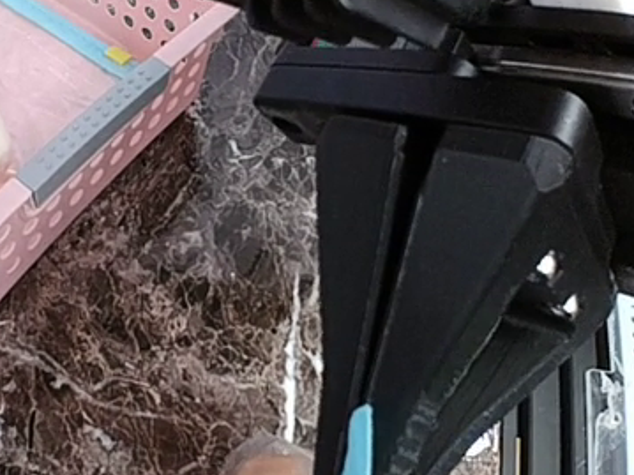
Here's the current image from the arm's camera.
Would you say the point at (626, 76) or the point at (574, 394) is farther from the camera? The point at (574, 394), it's more distant.
Estimate the camera's range to the point at (362, 59). About 11.1 centimeters.
Give the depth of the point at (543, 119) relative to the camera. It's 8.5 centimeters away.
Tell me the depth offset from the point at (490, 361) to the point at (69, 87). 19.2 centimeters.
Say the depth of the point at (186, 113). It's 33.4 centimeters away.
